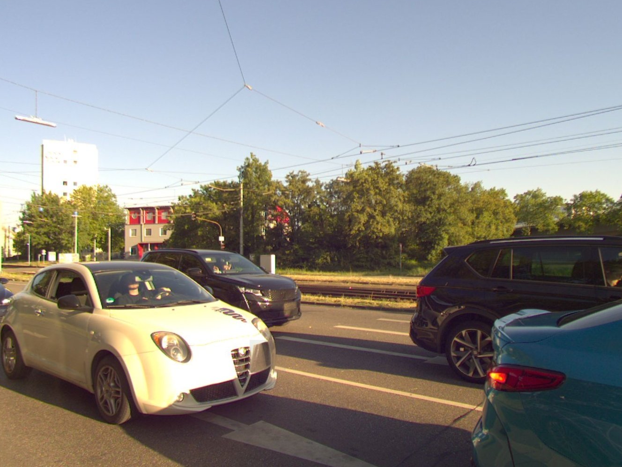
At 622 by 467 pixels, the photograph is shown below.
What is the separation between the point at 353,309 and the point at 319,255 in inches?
1462

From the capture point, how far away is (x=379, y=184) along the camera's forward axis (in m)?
46.6

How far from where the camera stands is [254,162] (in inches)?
2427

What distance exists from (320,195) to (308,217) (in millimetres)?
3093

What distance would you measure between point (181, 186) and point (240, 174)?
123ft

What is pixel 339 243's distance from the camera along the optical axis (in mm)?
52320

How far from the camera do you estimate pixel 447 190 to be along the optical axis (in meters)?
51.3

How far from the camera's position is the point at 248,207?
62.1 meters

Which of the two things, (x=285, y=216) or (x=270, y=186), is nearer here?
(x=270, y=186)

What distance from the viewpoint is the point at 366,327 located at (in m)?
9.95

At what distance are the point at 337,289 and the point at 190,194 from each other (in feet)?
151

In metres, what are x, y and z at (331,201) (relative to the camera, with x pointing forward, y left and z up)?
(58.48, -2.55, 3.87)

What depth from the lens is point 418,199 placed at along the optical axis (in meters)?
47.9

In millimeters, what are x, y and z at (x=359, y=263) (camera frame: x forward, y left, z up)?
(48483, -5014, -3058)

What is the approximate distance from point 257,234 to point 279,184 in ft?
30.5

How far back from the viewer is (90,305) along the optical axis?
4499 mm

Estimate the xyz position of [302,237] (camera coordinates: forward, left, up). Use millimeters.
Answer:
(53686, 929, -507)

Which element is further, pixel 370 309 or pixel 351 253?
pixel 351 253

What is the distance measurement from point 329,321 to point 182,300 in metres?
6.44

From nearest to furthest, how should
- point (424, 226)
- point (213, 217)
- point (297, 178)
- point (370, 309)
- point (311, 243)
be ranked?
point (370, 309), point (424, 226), point (311, 243), point (297, 178), point (213, 217)

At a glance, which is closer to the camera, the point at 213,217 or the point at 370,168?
the point at 370,168

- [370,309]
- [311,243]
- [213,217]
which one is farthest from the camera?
[213,217]

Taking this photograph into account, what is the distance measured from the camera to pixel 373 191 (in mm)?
49621
